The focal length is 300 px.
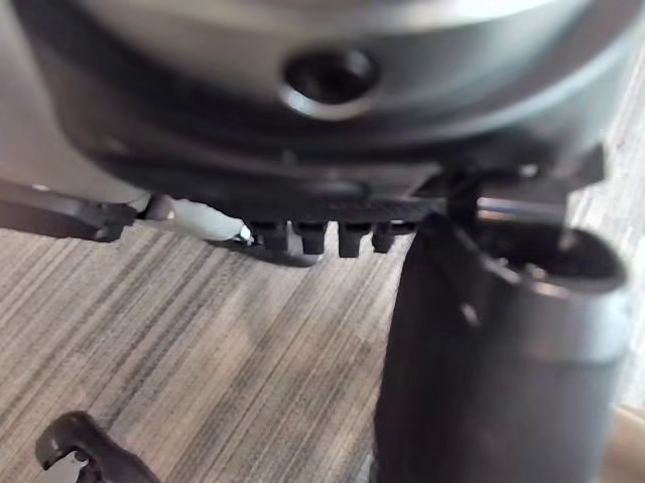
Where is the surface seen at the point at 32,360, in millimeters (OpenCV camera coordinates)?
(-468, 160, 455)

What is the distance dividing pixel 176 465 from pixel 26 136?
554 mm

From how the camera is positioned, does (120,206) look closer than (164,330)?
Yes

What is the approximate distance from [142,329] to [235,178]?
53.5cm

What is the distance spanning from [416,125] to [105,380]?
0.605m

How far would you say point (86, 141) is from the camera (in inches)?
2.71

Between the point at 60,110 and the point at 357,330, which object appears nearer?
the point at 60,110

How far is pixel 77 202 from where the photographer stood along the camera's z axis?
0.143m

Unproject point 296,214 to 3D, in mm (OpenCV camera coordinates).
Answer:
(-10, -10, 72)

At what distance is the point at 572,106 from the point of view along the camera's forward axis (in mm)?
43

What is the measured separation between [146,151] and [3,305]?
0.620 m

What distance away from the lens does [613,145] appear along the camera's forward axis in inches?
25.57

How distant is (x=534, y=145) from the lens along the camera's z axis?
0.151 ft

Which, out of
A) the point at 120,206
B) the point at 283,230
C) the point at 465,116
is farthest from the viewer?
the point at 120,206

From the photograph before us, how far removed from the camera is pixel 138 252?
1.605ft

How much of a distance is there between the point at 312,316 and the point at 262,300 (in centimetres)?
9.1

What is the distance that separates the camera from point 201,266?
50.1 cm

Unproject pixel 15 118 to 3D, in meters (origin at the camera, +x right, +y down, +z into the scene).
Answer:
(-0.092, -0.040, 0.083)

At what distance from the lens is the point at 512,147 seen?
0.151ft

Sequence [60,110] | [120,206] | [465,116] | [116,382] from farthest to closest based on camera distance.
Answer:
[116,382]
[120,206]
[60,110]
[465,116]

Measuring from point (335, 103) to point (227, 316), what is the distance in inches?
19.96

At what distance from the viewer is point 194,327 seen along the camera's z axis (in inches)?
19.40

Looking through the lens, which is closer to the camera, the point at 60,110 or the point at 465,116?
the point at 465,116
